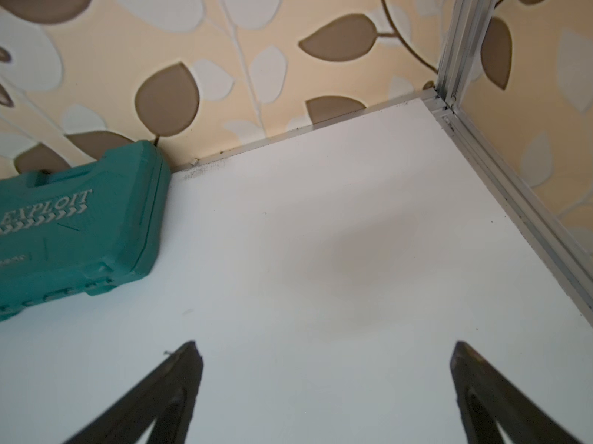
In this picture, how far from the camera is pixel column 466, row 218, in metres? about 0.270 m
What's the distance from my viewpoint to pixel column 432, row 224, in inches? about 10.8 in
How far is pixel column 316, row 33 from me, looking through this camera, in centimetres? about 34.4 cm
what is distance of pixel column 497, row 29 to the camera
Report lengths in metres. about 0.273 m
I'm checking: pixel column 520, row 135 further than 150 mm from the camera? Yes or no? yes
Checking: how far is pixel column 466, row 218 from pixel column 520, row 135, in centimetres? about 12.0 cm
